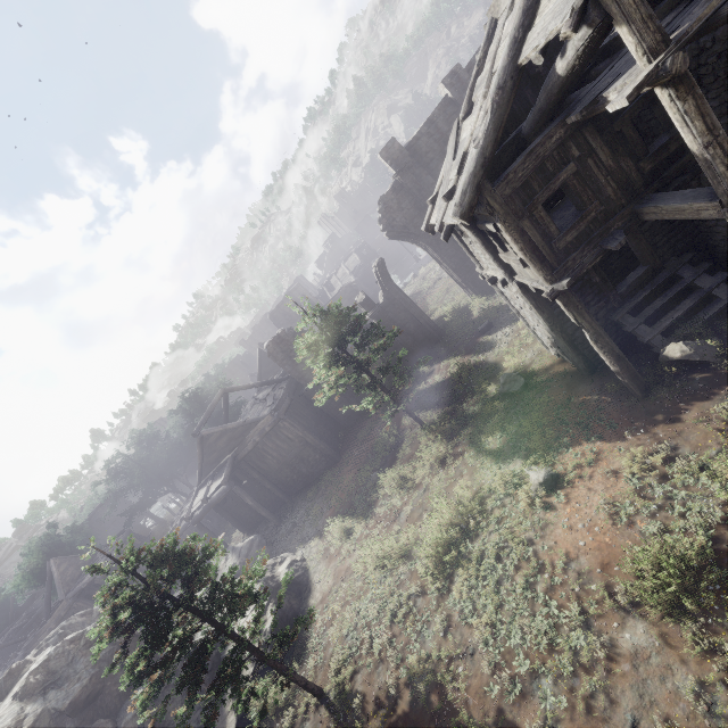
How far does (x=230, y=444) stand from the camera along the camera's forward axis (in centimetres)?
2433

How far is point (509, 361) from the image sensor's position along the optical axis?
55.7 ft

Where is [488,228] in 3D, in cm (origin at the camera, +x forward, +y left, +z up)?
(986, -337, 368)

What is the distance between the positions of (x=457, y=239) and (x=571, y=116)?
623 centimetres

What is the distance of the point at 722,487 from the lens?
7500 mm

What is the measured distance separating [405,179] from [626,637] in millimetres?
22846

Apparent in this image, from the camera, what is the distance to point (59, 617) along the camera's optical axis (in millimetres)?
30578

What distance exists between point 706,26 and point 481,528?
39.3 feet

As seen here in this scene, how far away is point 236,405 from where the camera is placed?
45031 mm

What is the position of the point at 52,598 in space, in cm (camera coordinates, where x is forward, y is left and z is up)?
(4200, 3590, -2710)

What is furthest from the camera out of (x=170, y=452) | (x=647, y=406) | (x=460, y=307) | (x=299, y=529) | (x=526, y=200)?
(x=170, y=452)

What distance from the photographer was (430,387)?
21141 mm

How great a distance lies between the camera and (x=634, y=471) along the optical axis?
9.10 metres

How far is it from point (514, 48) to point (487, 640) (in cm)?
1329

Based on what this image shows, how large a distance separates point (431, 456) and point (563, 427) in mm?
5541

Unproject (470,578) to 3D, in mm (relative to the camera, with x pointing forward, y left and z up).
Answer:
(10344, -3022, -6093)

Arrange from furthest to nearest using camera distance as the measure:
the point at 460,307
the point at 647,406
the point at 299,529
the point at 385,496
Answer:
the point at 460,307 → the point at 299,529 → the point at 385,496 → the point at 647,406

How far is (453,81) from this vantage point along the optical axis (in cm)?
2061

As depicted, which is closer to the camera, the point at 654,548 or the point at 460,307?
the point at 654,548

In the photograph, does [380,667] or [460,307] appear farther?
[460,307]

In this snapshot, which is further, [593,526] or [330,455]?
[330,455]

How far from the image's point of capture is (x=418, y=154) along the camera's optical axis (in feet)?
73.5

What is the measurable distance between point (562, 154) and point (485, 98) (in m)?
2.91
